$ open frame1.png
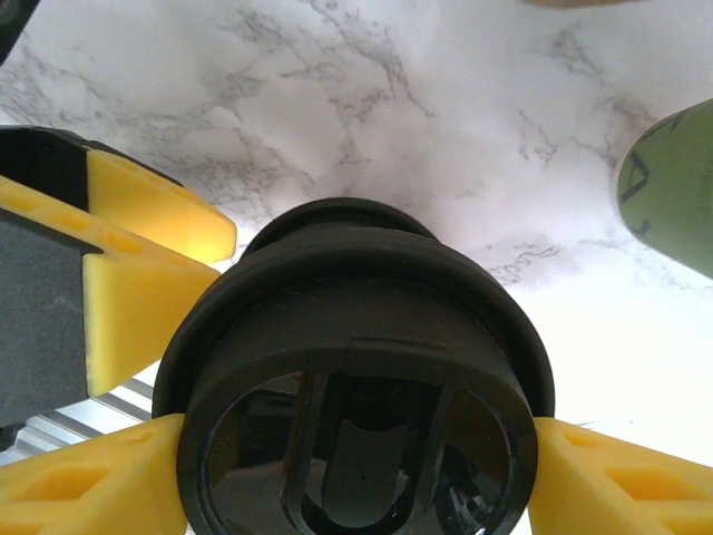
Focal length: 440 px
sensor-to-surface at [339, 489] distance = 8.2 centimetres
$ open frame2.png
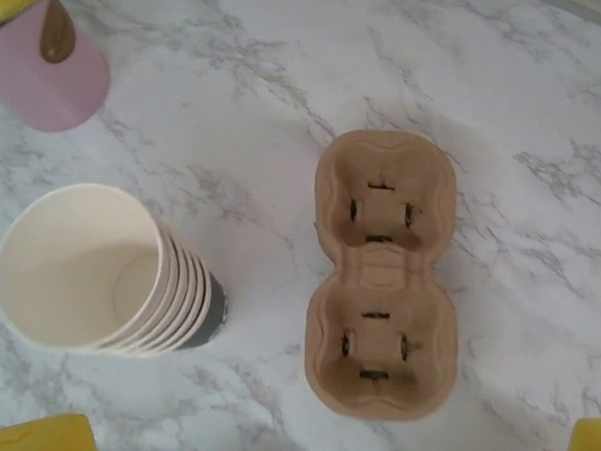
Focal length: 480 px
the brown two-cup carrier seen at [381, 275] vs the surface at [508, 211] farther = The surface at [508, 211]
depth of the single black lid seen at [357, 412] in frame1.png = 7.7 centimetres
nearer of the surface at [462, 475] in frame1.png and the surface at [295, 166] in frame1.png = The surface at [462, 475] in frame1.png
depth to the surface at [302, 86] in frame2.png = 49.1 centimetres
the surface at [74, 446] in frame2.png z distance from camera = 8.7 centimetres
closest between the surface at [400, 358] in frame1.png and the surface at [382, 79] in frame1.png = The surface at [400, 358] in frame1.png
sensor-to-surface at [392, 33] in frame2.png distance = 49.8 centimetres
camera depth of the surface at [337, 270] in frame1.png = 8.3 centimetres
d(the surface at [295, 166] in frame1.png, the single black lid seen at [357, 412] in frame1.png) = 17.6 centimetres
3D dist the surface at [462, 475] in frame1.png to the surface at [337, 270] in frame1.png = 4.6 centimetres
